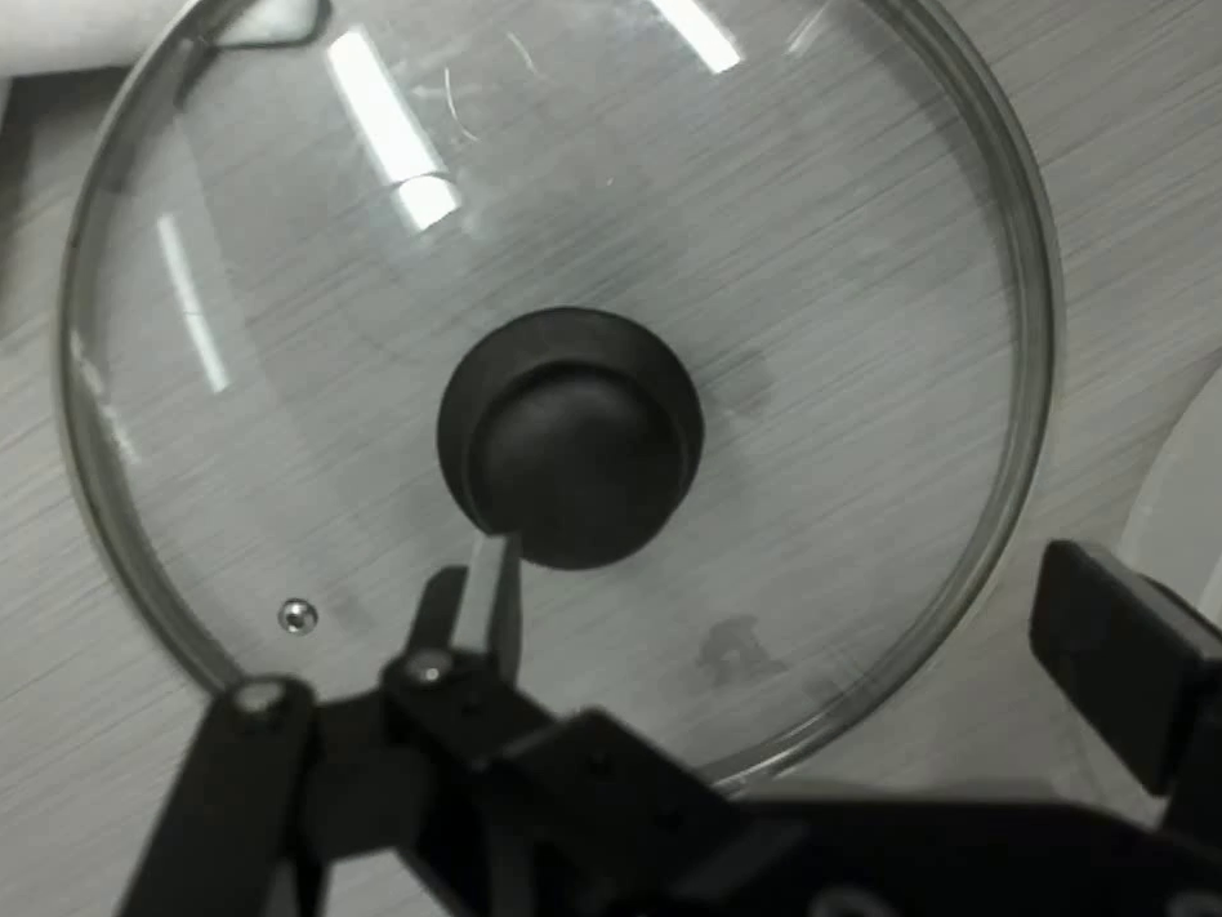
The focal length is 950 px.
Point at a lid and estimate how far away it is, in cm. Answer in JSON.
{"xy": [575, 275], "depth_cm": 23.4}
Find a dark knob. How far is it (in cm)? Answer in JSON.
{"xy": [570, 436], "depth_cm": 18.8}
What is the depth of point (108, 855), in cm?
28.1
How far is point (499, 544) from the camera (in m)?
0.15
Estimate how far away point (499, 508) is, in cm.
19.4
